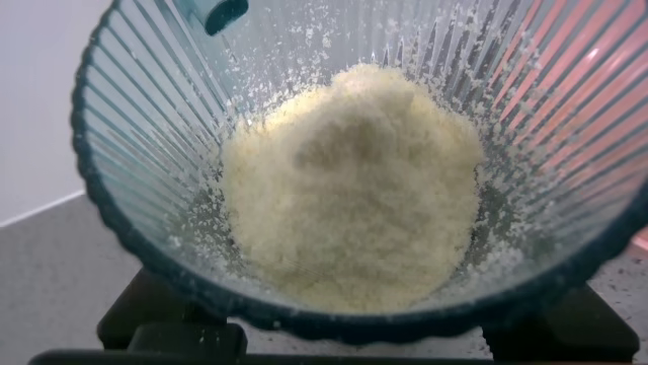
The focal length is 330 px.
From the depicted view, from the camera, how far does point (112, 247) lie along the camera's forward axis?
324mm

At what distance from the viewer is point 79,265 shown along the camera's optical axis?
0.331m

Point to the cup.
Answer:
[120, 193]

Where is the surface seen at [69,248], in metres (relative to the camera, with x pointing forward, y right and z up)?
(0.346, -0.266, -0.072)

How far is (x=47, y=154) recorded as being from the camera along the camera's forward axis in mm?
326

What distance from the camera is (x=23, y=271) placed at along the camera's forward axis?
358mm

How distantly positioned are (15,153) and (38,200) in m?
0.093

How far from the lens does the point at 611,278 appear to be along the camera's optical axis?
177 millimetres

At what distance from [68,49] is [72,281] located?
226mm

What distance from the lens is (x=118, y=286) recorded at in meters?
0.302

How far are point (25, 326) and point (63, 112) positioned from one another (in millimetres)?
221

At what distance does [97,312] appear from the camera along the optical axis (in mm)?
299

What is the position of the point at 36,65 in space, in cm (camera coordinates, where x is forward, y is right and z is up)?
(24.3, -21.1, 8.7)

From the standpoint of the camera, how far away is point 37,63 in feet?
0.794

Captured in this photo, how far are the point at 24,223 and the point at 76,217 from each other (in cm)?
9.0
